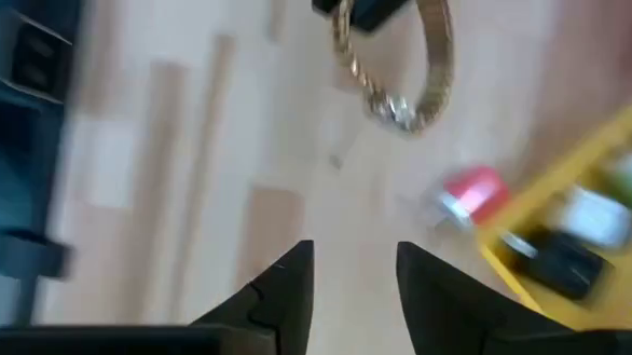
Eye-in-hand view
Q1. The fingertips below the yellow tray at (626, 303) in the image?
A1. no

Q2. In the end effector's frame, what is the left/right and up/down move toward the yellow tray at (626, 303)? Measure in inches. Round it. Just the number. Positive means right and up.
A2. [+7, -3]

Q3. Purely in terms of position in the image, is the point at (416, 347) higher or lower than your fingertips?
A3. lower

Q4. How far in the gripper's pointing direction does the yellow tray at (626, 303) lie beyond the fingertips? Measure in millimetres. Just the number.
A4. 85

